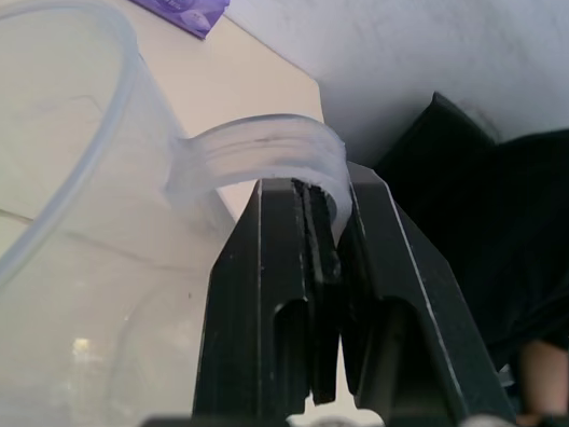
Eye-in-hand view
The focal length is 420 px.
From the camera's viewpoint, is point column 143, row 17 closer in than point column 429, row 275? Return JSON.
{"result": false}
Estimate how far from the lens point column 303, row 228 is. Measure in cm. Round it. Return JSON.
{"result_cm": 7}
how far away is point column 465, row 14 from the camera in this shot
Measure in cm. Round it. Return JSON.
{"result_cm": 68}
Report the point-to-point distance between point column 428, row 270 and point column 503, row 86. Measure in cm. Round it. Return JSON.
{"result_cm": 87}
